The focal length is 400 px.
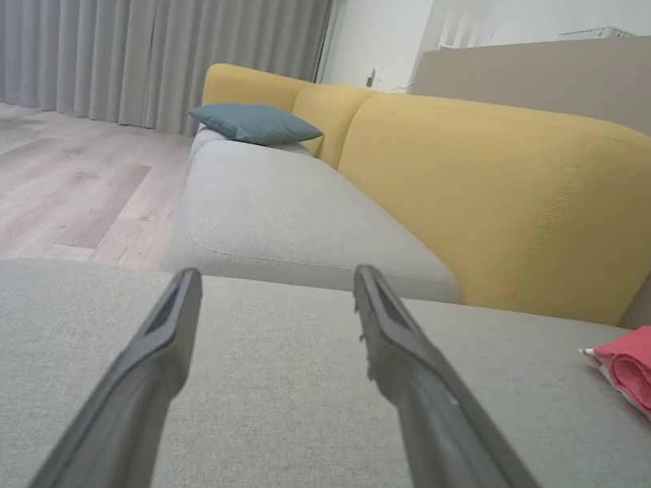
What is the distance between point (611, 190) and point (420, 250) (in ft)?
1.108

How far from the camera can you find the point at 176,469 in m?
0.233

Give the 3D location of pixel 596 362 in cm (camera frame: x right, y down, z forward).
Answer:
(31.6, 14.0, 49.4)

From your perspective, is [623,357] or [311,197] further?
[311,197]

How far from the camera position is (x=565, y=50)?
1129mm

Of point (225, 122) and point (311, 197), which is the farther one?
point (225, 122)

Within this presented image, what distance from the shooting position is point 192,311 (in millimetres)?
92

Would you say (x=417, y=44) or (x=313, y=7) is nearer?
(x=417, y=44)

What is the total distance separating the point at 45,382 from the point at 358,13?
3.120 metres

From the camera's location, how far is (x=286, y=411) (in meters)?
0.300

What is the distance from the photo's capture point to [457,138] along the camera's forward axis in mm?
992

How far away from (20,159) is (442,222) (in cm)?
203.9

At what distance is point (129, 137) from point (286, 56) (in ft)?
5.288

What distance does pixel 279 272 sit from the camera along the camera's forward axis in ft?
2.204

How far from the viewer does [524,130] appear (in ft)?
2.696

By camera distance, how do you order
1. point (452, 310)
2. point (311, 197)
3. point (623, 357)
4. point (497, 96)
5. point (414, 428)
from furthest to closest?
point (497, 96)
point (311, 197)
point (452, 310)
point (623, 357)
point (414, 428)

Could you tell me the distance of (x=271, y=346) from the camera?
0.369 m

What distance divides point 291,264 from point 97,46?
3498 mm

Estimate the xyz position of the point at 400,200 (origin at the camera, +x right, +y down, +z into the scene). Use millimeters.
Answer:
(212, -128, 1183)

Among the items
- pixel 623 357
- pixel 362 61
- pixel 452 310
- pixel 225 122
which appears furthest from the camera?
pixel 362 61

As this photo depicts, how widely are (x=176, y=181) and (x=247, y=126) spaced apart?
0.703m

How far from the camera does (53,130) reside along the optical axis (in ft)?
8.421

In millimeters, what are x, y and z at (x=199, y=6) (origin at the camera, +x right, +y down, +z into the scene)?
(-1071, -2034, 3232)
